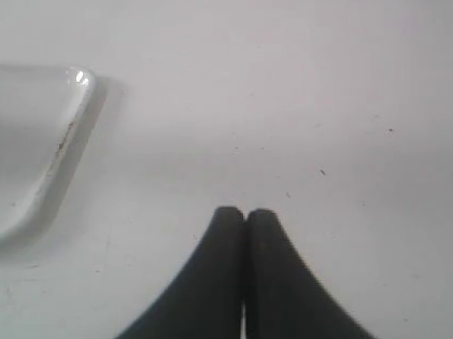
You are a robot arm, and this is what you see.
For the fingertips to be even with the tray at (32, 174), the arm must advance 0.217 meters.
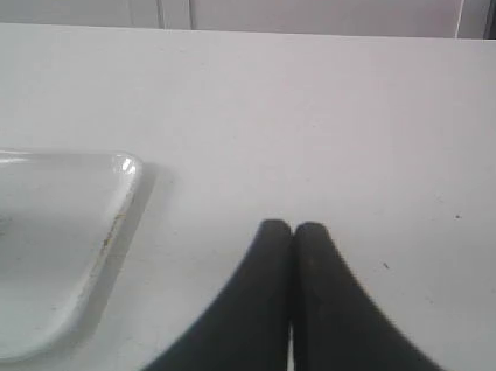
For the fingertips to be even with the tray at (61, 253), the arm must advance 0.220 meters.
